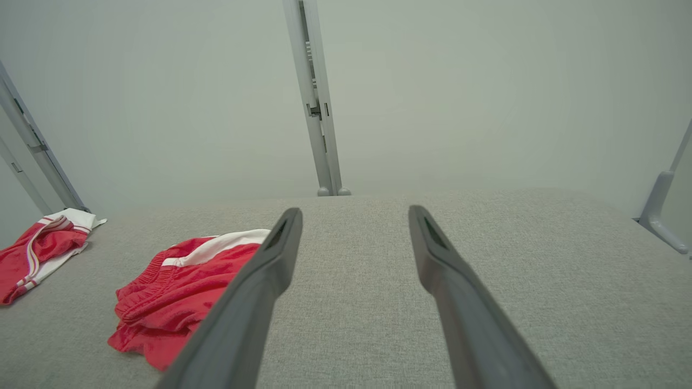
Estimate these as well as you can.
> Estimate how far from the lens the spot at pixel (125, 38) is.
I'd say 71.6 centimetres.
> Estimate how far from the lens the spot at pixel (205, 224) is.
I'd say 47.4 centimetres.
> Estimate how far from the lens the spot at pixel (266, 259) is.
I'd say 8.2 centimetres.
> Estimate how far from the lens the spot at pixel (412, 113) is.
I'd say 70.3 centimetres.
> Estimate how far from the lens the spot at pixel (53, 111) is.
I'd say 84.5 centimetres.
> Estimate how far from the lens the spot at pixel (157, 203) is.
I'd say 97.4 centimetres.
